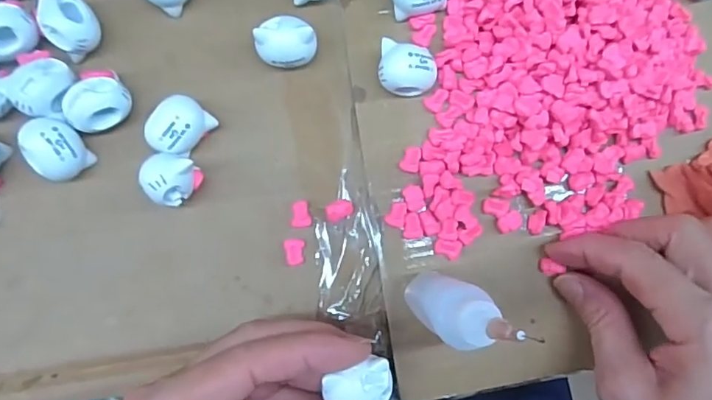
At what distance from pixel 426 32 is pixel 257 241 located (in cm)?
12.4

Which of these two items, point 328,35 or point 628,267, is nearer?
point 628,267

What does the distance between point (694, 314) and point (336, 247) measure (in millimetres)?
145

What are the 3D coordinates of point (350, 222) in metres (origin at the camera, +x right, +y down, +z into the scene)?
(-0.002, 0.011, 0.242)

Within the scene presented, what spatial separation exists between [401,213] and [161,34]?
5.31 inches

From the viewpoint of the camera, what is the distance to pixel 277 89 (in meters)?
0.251

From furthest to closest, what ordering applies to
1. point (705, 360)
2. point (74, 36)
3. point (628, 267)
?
1. point (74, 36)
2. point (628, 267)
3. point (705, 360)

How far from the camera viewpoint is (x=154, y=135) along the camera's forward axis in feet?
0.748

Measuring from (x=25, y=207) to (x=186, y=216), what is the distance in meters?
0.068

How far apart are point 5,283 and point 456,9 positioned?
0.233 metres

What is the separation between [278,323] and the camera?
0.691 ft

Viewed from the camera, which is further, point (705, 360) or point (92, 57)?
point (92, 57)

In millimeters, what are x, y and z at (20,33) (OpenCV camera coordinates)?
(-137, -68, 233)

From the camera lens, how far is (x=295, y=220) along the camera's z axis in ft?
0.789

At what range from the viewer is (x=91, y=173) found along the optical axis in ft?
0.795

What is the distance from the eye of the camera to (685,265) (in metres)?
0.202

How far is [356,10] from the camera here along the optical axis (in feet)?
0.824

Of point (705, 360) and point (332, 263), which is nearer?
point (705, 360)

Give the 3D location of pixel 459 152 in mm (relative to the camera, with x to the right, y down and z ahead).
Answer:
(47, -21, 239)

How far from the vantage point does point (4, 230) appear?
24.1 cm

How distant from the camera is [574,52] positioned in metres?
0.238

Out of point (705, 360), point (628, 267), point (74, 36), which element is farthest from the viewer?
point (74, 36)

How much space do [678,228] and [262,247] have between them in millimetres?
176
